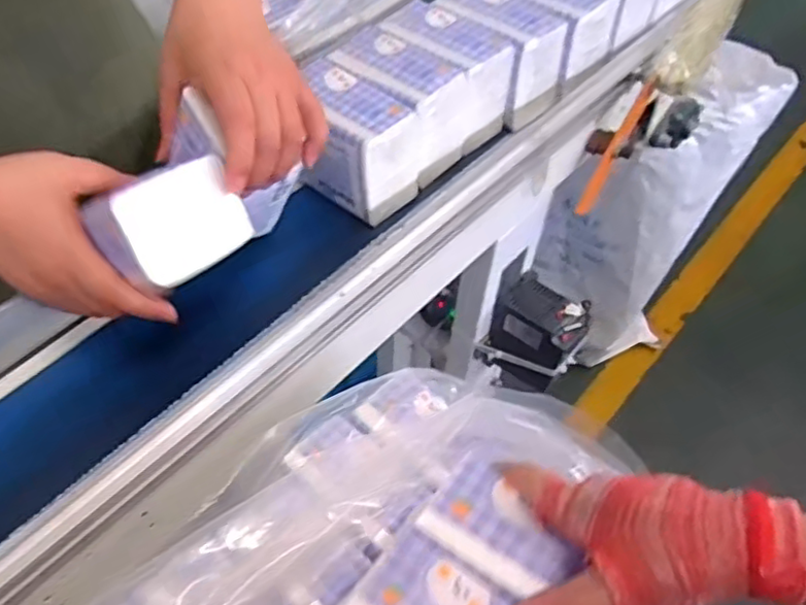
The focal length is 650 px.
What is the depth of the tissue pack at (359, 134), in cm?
57.0
